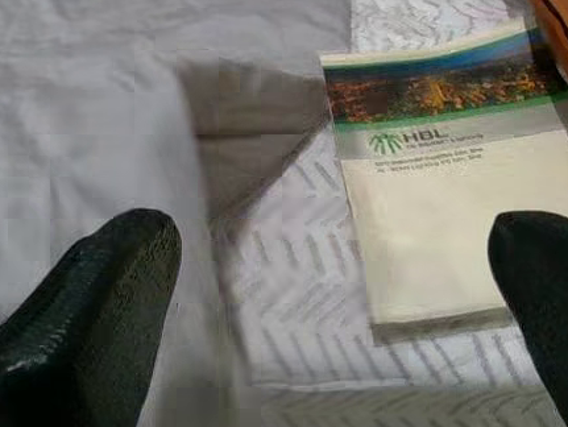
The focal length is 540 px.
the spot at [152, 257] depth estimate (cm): 9
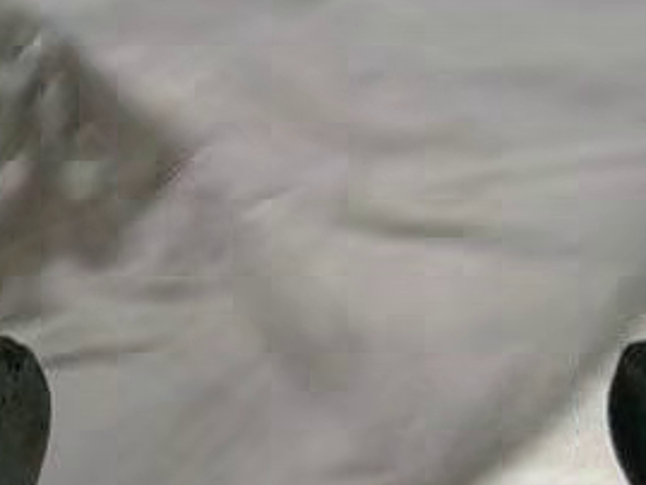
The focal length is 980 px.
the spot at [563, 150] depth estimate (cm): 39
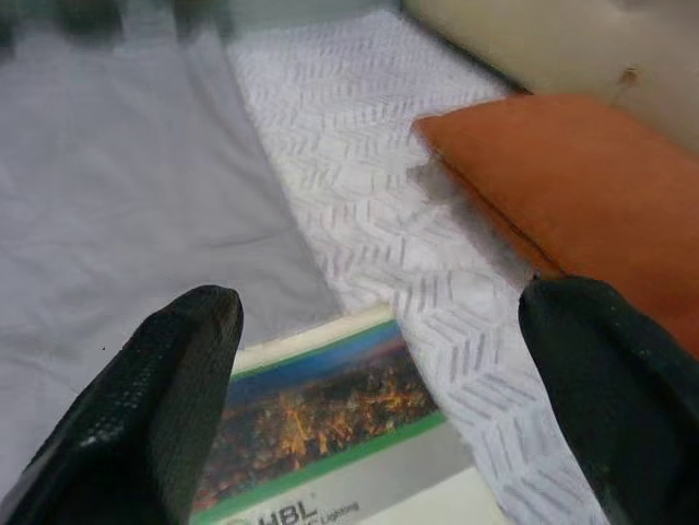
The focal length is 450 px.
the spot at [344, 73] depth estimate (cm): 70
